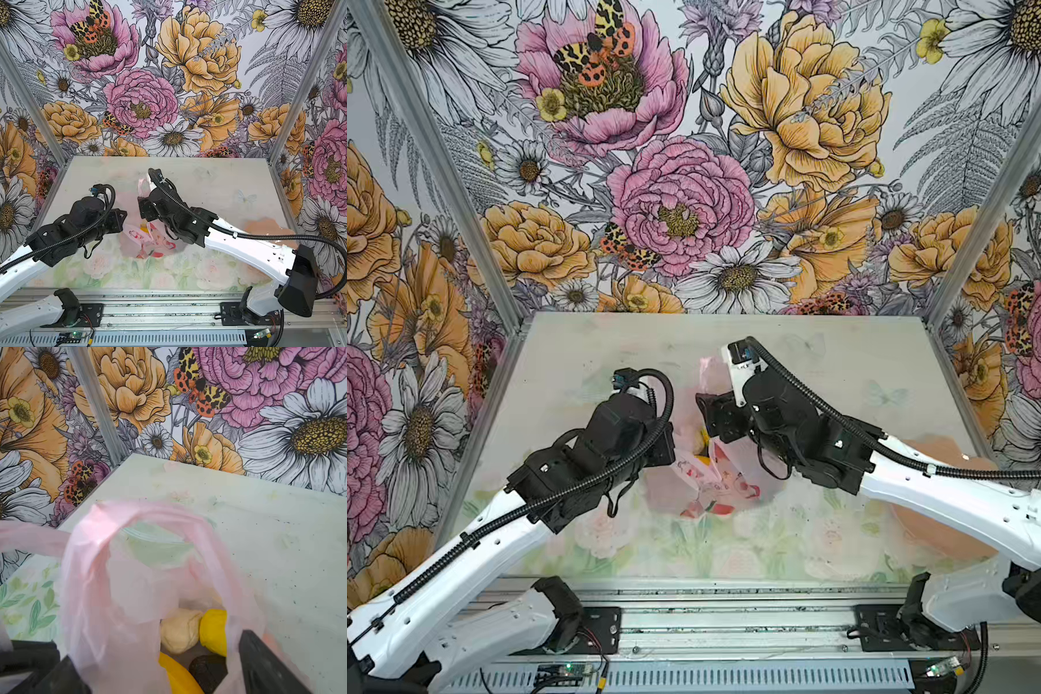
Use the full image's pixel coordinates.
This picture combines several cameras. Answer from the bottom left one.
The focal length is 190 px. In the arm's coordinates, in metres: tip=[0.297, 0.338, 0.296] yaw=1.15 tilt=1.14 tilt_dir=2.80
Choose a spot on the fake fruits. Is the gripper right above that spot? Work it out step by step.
Fake fruits: pixel (180, 634)
Going straight down, the gripper lands at: (200, 679)
Error right in the image ≈ -0.024 m
Error up in the image ≈ 0.053 m
Image right, in the arm's axes = (cos(yaw), sin(yaw)) = (cos(1.15), sin(1.15)) = (0.408, 0.913)
Image up, in the arm's axes = (-sin(yaw), cos(yaw)) = (-0.913, 0.408)
Move = error right * image right + error up * image up = -0.024 * (0.408, 0.913) + 0.053 * (-0.913, 0.408) = (-0.058, 0.000) m
New position = tip + move = (0.297, 0.338) + (-0.058, 0.000) = (0.239, 0.338) m
Length of the move = sqrt((-0.058)^2 + 0.000^2) = 0.058 m
Lined up (within 0.02 m)? 0.058 >= 0.02, so no
